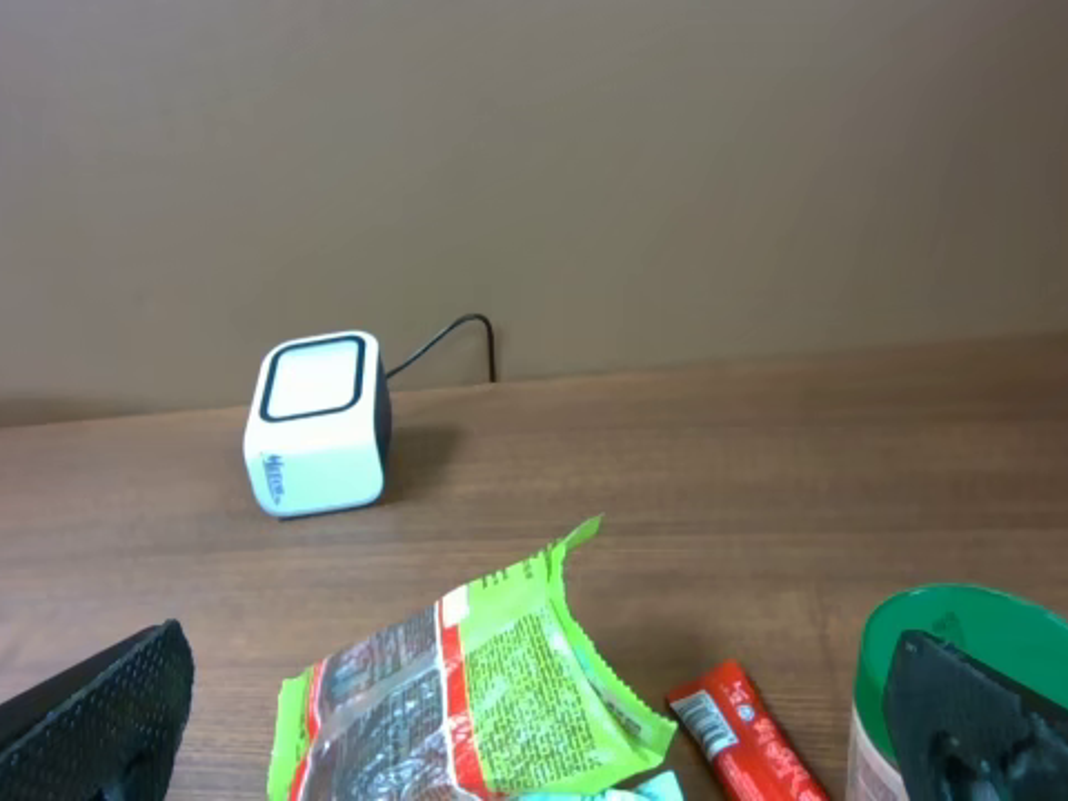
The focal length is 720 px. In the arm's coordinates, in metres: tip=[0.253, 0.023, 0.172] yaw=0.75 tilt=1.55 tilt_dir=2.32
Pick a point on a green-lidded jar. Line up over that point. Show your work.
Green-lidded jar: pixel (986, 621)
Where the gripper would land: below the image
Offset right in the image ≈ 0.121 m
Offset up in the image ≈ 0.095 m
Image right, in the arm's axes = (cos(yaw), sin(yaw)) = (cos(0.75), sin(0.75)) = (0.732, 0.682)
Image up, in the arm's axes = (-sin(yaw), cos(yaw)) = (-0.682, 0.732)
Move = offset right · image right + offset up · image up = 0.121 · (0.732, 0.682) + 0.095 · (-0.682, 0.732) = (0.024, 0.152) m
Target = tip + move = (0.253, 0.023) + (0.024, 0.152) = (0.277, 0.175) m
Length of the move = √(0.024² + 0.152²) = 0.154 m
Lined up already (within 0.02 m)? 0.154 ≥ 0.02, so no
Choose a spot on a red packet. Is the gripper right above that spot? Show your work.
Red packet: pixel (739, 730)
Where the gripper would land: below the image
Offset right in the image ≈ 0.054 m
Offset up in the image ≈ 0.125 m
Image right, in the arm's axes = (cos(yaw), sin(yaw)) = (cos(0.75), sin(0.75)) = (0.732, 0.682)
Image up, in the arm's axes = (-sin(yaw), cos(yaw)) = (-0.682, 0.732)
Move = offset right · image right + offset up · image up = 0.054 · (0.732, 0.682) + 0.125 · (-0.682, 0.732) = (-0.046, 0.128) m
Target = tip + move = (0.253, 0.023) + (-0.046, 0.128) = (0.207, 0.151) m
Length of the move = √((-0.046)² + 0.128²) = 0.136 m
Lined up (within 0.02 m)? 0.136 ≥ 0.02, so no
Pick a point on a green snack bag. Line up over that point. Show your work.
Green snack bag: pixel (472, 708)
Where the gripper would land: below the image
Offset right in the image ≈ -0.042 m
Offset up in the image ≈ 0.109 m
Image right, in the arm's axes = (cos(yaw), sin(yaw)) = (cos(0.75), sin(0.75)) = (0.732, 0.682)
Image up, in the arm's axes = (-sin(yaw), cos(yaw)) = (-0.682, 0.732)
Move = offset right · image right + offset up · image up = -0.042 · (0.732, 0.682) + 0.109 · (-0.682, 0.732) = (-0.105, 0.051) m
Target = tip + move = (0.253, 0.023) + (-0.105, 0.051) = (0.148, 0.074) m
Length of the move = √((-0.105)² + 0.051²) = 0.117 m
Lined up already (within 0.02 m)? 0.117 ≥ 0.02, so no
